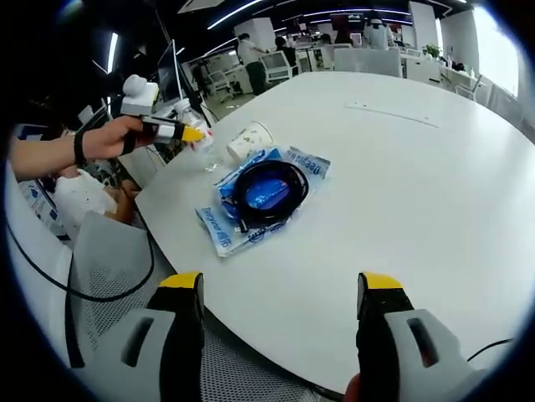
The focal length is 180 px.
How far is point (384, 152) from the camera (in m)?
0.286
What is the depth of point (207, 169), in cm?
39.0
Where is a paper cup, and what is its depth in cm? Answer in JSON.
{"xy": [255, 137], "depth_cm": 33.7}
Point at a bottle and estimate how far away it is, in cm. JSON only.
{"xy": [203, 146], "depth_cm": 34.1}
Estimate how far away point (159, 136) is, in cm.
25.4
